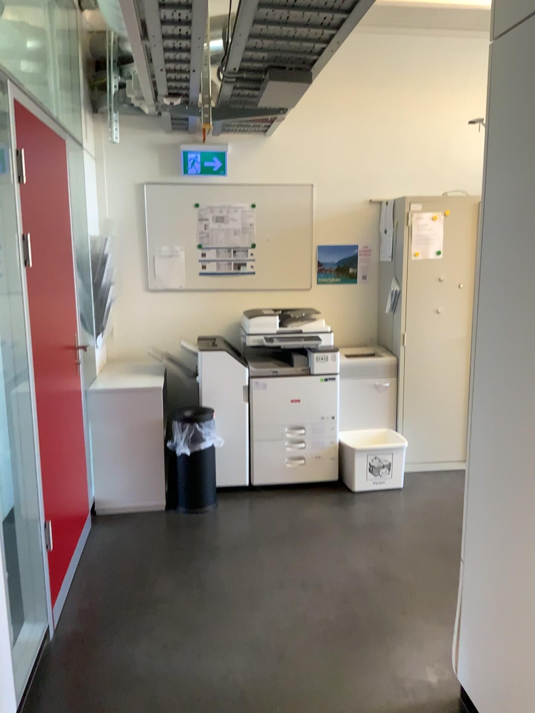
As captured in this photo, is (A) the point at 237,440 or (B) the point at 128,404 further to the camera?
(A) the point at 237,440

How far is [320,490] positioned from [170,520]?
1016mm

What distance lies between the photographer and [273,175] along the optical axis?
4.25m

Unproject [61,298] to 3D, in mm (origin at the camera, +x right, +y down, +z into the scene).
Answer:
(-954, -236, 2752)

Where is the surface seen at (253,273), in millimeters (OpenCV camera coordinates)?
(-94, -555, 4340)

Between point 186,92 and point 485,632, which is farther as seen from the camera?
point 186,92

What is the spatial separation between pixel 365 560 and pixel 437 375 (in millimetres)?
1574

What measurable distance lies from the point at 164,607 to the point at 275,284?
2.45 m

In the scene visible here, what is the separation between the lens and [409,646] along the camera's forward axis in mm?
2346

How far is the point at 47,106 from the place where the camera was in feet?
10.9

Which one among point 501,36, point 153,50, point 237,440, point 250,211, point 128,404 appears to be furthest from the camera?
point 250,211

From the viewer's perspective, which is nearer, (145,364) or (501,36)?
(501,36)

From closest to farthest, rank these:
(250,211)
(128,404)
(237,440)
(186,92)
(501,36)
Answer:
1. (501,36)
2. (186,92)
3. (128,404)
4. (237,440)
5. (250,211)

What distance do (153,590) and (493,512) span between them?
1675mm

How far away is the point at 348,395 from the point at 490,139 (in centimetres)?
252

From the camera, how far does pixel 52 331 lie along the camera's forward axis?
8.53 feet

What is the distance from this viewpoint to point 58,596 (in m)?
2.52

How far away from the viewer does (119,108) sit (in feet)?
12.9

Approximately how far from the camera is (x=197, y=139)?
419cm

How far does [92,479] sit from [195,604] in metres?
1.19

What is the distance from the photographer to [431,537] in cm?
322

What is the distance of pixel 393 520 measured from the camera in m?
3.44

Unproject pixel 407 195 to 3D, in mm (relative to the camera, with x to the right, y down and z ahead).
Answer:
(1026, -1123, 4324)
